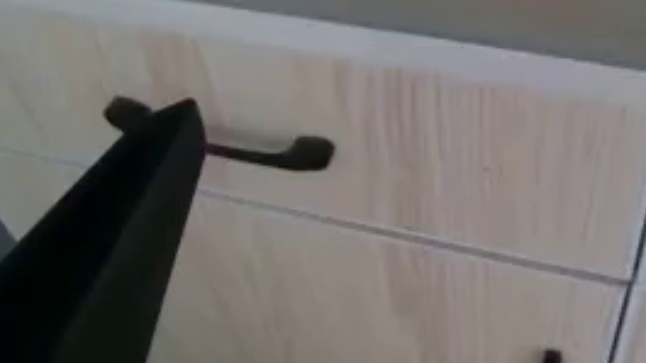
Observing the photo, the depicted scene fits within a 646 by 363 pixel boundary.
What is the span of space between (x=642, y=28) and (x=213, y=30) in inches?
7.62

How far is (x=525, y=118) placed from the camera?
0.349 metres

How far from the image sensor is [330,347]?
2.032 ft

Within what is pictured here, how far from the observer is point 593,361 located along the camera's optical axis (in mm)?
502

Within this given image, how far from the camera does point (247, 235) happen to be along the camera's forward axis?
52.0 cm

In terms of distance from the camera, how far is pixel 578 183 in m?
0.371

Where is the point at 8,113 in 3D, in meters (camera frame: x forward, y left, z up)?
(0.505, 0.182, 0.041)

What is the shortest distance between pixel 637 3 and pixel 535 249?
0.491 feet

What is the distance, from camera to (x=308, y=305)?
57.3 centimetres

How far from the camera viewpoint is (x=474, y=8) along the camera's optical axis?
0.347m

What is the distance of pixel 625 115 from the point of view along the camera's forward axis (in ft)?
1.075

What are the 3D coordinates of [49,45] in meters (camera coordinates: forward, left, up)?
(0.435, 0.137, 0.071)

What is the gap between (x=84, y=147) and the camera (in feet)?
1.651

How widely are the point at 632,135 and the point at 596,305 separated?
0.150 m

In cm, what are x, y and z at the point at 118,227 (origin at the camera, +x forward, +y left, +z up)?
(9.6, 2.3, -0.5)
